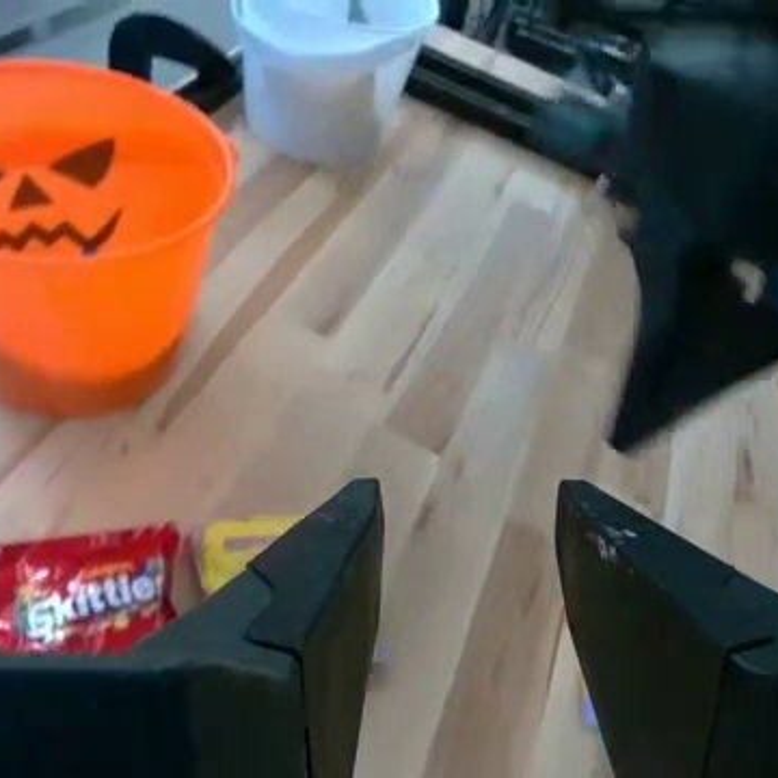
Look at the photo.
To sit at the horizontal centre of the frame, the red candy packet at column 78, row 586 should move right.
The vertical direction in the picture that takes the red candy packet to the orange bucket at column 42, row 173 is up.
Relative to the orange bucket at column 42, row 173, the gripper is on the right.
